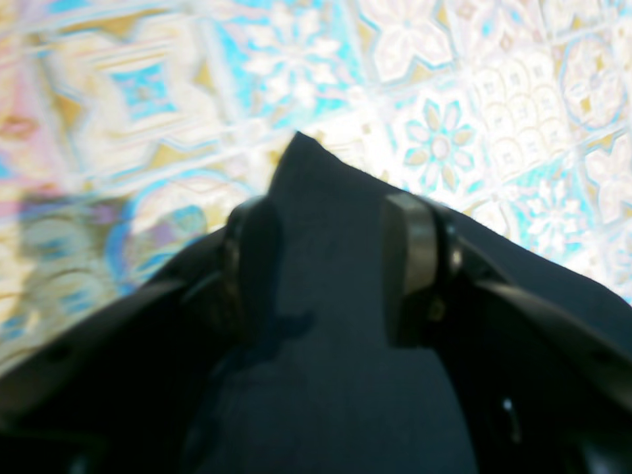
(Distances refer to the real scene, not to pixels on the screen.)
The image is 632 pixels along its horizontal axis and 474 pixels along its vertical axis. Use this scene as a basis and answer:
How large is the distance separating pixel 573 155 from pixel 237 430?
0.33m

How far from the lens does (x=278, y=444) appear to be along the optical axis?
198 millimetres

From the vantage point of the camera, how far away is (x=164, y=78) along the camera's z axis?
0.20 meters

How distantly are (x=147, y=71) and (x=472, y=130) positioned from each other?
21.9 centimetres

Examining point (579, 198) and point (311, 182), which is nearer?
point (311, 182)

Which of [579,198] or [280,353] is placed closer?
[280,353]

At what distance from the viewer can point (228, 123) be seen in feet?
0.70

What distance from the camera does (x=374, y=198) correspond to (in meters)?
0.22

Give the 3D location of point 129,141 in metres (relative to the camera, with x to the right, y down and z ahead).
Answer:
(-0.100, -0.051, 0.199)

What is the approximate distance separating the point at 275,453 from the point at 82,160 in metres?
0.19

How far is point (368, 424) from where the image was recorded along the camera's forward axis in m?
0.21

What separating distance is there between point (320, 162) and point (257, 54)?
0.244 feet

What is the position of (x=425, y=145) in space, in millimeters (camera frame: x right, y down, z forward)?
(79, -66, 252)

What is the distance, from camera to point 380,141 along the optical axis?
0.793ft

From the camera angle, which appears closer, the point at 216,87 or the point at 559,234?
the point at 216,87

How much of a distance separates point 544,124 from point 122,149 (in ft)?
1.01

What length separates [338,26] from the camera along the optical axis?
9.16 inches

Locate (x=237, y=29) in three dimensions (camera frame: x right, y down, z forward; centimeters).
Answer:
(-4.6, -12.3, 21.6)

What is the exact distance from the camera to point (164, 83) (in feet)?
0.67

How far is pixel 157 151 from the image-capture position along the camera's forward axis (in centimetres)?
20.3

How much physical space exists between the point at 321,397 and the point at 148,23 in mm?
231
